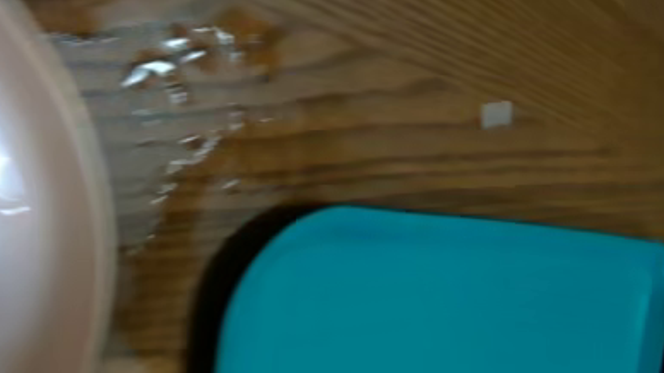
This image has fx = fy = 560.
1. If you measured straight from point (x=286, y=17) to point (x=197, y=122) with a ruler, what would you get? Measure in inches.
2.1 in
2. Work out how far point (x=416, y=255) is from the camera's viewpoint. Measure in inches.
10.4 in
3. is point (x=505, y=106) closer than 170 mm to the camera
no
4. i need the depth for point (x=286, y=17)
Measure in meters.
0.213 m
